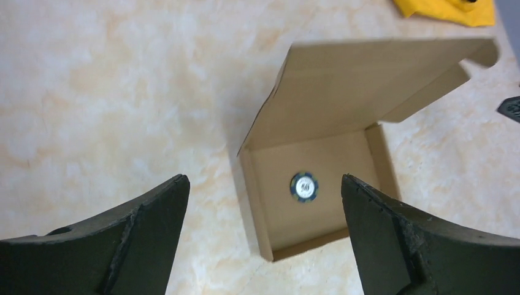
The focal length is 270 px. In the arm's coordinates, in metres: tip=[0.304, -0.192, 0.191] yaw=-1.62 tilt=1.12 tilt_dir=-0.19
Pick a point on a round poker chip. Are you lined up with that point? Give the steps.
Round poker chip: at (304, 182)
Where the gripper would land if lowered straight down: (223, 196)
Offset right in the image ≈ 0.106 m
Offset up in the image ≈ 0.020 m
Image right, in the arm's axes = (cos(yaw), sin(yaw)) = (cos(-1.62), sin(-1.62)) = (-0.049, -0.999)
Image up, in the arm's axes = (-sin(yaw), cos(yaw)) = (0.999, -0.049)
Move = offset right × image right + offset up × image up = 0.106 × (-0.049, -0.999) + 0.020 × (0.999, -0.049) = (0.015, -0.107) m
Goal = tip + move = (0.304, -0.192) + (0.015, -0.107) = (0.319, -0.299) m
Distance to move = √(0.015² + (-0.107)²) = 0.108 m
Lined up (within 0.02 m)? 0.108 ≥ 0.02, so no
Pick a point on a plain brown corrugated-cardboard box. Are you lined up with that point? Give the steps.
Plain brown corrugated-cardboard box: at (352, 84)
Where the gripper would land if lowered straight down: (223, 196)
Offset right in the image ≈ 0.090 m
Offset up in the image ≈ 0.091 m
Image right, in the arm's axes = (cos(yaw), sin(yaw)) = (cos(-1.62), sin(-1.62)) = (-0.049, -0.999)
Image up, in the arm's axes = (-sin(yaw), cos(yaw)) = (0.999, -0.049)
Move = offset right × image right + offset up × image up = 0.090 × (-0.049, -0.999) + 0.091 × (0.999, -0.049) = (0.086, -0.094) m
Goal = tip + move = (0.304, -0.192) + (0.086, -0.094) = (0.390, -0.286) m
Distance to move = √(0.086² + (-0.094)²) = 0.127 m
Lined up (within 0.02 m)? 0.127 ≥ 0.02, so no
